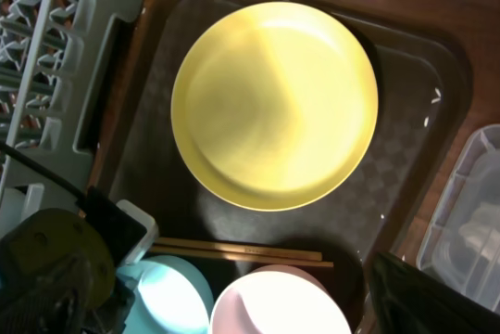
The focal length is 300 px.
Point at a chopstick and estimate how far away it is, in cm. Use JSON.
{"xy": [307, 255], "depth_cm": 28.1}
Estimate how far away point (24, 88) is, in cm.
24.8
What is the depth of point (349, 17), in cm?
26.3
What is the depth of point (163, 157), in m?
0.323
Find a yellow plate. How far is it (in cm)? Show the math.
Position in the image: (275, 98)
Edges: (171, 106), (377, 106)
Span in pixels = 377 − 171 = 206 px
True span ≈ 18.6 cm
Depth = focal length × true span ÷ span in pixels = 300 × 18.6 ÷ 206 = 27.1 cm
